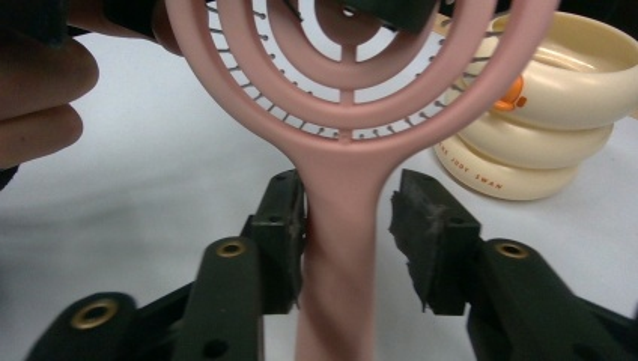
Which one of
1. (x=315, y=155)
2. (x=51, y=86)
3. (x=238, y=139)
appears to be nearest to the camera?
(x=315, y=155)

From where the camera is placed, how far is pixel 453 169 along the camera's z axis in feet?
0.772

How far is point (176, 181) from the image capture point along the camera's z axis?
245mm

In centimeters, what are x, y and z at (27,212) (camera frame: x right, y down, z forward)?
(-20.2, 2.3, 22.5)

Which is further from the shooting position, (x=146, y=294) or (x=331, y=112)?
(x=146, y=294)

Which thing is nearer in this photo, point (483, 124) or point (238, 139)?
point (483, 124)

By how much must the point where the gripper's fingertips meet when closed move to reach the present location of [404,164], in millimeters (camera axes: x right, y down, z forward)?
(58, -19, 146)

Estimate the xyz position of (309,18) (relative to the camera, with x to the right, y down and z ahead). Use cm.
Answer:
(-1.2, -21.6, 43.7)

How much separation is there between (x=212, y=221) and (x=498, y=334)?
0.622 feet

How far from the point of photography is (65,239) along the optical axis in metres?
0.212

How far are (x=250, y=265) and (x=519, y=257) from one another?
0.056 metres

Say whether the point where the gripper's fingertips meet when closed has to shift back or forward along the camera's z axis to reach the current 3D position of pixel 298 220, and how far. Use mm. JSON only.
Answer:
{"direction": "back", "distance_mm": 26}

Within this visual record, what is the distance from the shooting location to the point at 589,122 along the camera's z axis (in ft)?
0.576

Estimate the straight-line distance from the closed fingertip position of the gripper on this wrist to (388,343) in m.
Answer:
0.104

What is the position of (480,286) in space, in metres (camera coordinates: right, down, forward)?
(0.035, 0.023, 0.070)

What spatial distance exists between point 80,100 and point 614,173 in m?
0.469

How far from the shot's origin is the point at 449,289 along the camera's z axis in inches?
3.08

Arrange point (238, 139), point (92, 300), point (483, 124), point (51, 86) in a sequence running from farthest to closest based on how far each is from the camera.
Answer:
point (238, 139)
point (483, 124)
point (51, 86)
point (92, 300)

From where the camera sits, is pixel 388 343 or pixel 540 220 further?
pixel 540 220

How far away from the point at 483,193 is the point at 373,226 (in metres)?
0.174

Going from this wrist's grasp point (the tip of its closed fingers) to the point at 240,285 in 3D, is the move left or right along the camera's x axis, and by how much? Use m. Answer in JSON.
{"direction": "left", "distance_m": 0.023}

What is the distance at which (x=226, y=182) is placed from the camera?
0.803ft

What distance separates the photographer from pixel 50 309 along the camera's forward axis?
0.599 feet

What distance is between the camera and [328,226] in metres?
0.090

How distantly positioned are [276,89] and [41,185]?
26.0 centimetres

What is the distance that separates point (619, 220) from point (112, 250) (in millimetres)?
340

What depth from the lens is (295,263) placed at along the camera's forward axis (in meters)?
0.081
